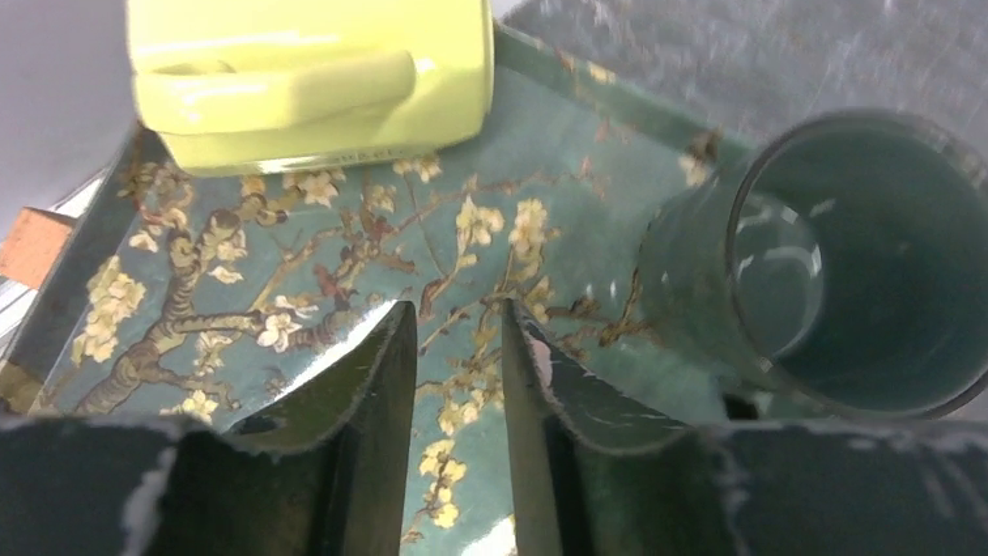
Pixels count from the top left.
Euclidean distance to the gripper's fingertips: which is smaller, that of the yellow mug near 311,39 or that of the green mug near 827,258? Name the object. the yellow mug
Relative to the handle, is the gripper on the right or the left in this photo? right
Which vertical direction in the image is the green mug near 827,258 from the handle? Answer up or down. down
